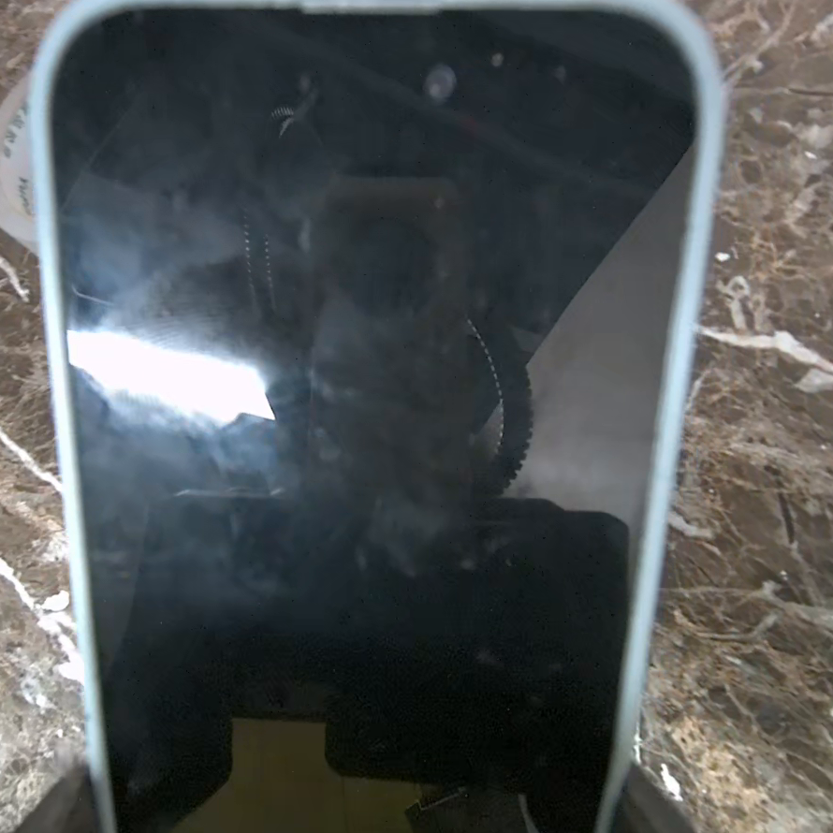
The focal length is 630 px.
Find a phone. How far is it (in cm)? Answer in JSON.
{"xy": [375, 185], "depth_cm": 7.1}
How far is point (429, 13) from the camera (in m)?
0.065
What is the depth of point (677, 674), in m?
0.215
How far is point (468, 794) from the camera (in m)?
0.086
